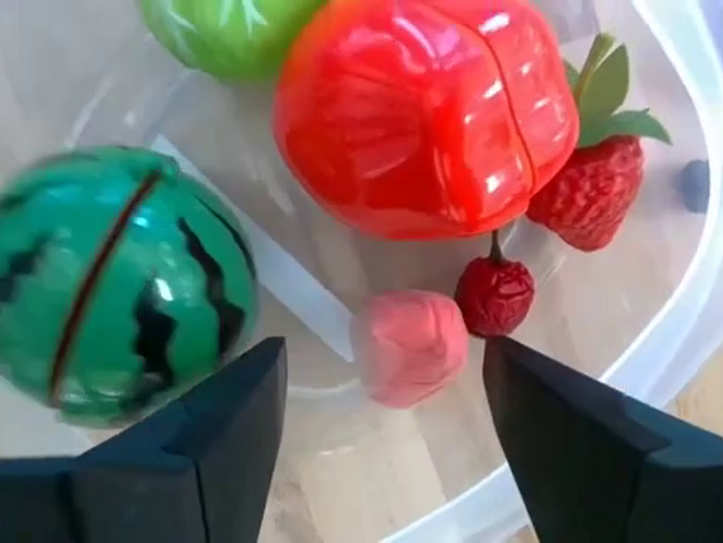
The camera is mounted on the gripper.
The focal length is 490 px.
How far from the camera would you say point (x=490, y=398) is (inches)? 4.0
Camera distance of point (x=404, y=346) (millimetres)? 128
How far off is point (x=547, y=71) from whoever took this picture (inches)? 3.5
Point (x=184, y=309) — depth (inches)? 3.7
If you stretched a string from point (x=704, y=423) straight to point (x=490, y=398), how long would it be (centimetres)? 9.2
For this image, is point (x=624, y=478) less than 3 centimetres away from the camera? no
